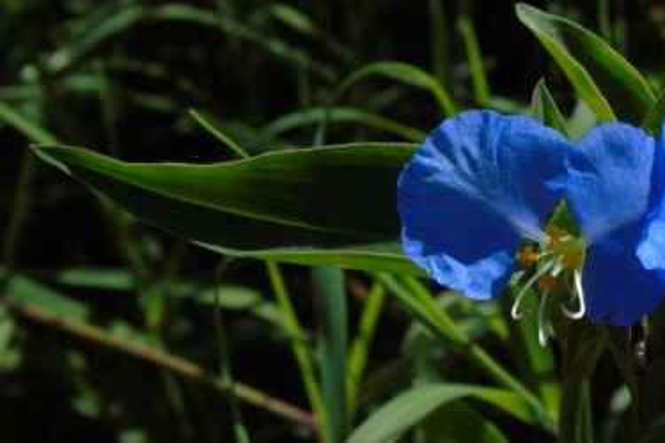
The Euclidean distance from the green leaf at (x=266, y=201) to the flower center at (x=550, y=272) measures 3 centimeters.
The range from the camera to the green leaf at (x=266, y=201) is 19 centimeters.
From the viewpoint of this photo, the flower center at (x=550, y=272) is 18 centimeters away.
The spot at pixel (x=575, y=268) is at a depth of 17 centimeters.
